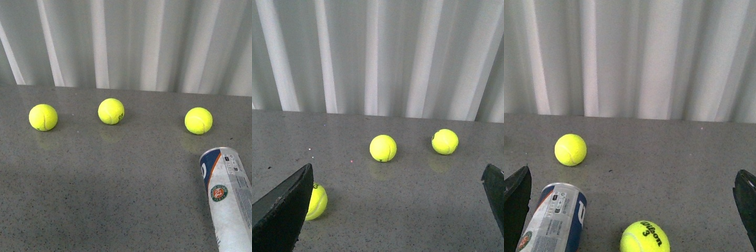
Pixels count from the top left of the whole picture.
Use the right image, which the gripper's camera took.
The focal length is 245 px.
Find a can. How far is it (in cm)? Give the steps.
Location: (554, 224)
Edge pixels: (529, 221), (581, 232)
Apparent size = sqrt((581 - 529)**2 + (232 - 221)**2) = 53 px
Physical size ~ 7.4 cm
Distance = focal length * physical size / apparent size = 245 * 7.4 / 53 = 34.2 cm
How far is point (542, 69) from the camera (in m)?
0.656
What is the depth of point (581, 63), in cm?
66.4
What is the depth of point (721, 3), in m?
0.569
